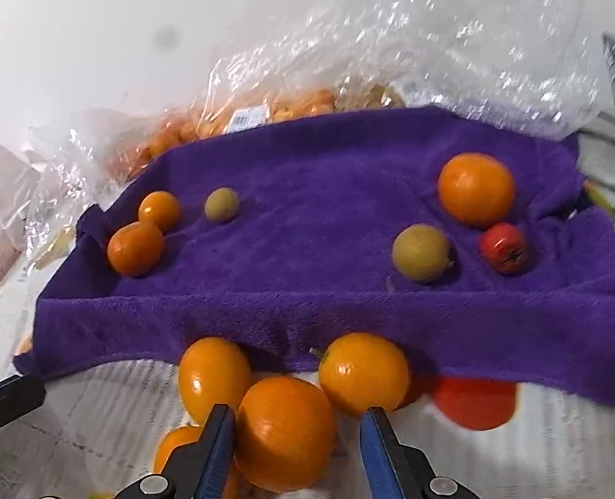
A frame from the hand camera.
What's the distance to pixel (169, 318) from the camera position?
Estimated at 6 inches.
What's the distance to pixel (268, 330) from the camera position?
Estimated at 6 inches.
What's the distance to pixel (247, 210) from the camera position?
Estimated at 10 inches.
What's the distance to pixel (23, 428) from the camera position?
Estimated at 6 inches.
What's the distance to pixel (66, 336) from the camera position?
Estimated at 7 inches.
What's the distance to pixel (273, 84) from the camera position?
Estimated at 15 inches.
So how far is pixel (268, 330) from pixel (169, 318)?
They're about 2 inches apart.
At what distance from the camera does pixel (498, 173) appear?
Its depth is about 7 inches.
